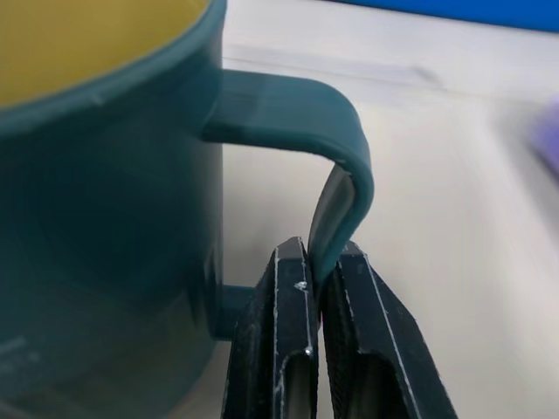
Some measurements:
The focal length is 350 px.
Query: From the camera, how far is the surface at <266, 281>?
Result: 7.0cm
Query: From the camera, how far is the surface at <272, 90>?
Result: 6.5cm
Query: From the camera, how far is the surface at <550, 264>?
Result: 15.1cm
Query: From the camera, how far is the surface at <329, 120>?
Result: 6.1cm
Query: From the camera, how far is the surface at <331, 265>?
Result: 7.3cm
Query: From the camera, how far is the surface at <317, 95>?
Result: 6.5cm
